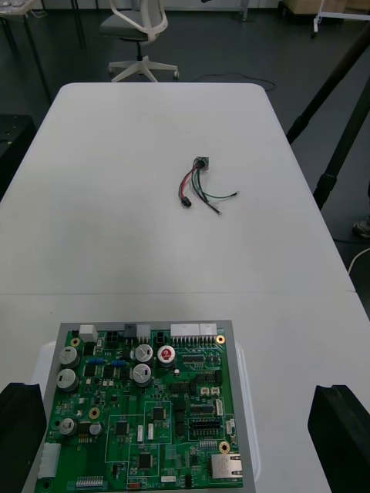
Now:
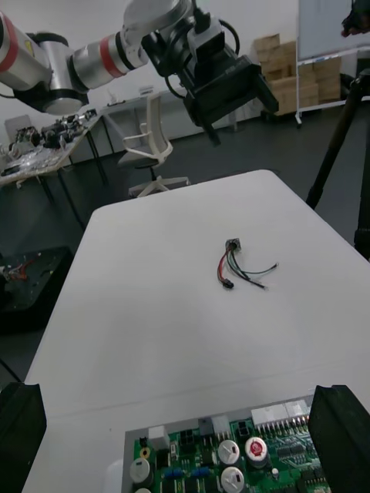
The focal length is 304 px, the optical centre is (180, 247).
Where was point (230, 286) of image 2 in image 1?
[188, 204]
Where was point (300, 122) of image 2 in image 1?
[316, 30]
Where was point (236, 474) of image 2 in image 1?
[145, 369]
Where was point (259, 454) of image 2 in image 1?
[167, 358]
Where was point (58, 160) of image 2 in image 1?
[26, 2]
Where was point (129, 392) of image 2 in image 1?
[73, 284]
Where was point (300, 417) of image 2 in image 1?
[208, 336]
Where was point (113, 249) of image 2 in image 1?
[78, 137]
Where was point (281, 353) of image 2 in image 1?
[216, 276]
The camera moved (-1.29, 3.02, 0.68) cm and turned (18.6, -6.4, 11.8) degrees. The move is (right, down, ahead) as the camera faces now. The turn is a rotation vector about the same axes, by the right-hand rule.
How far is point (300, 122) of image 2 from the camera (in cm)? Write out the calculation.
In image 1: (316, 30)
Lens distortion: too large to triangulate
Estimated depth ~ 424.1 cm
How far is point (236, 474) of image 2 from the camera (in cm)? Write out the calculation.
In image 1: (145, 369)
Lens distortion: too large to triangulate
Estimated depth ~ 23.4 cm
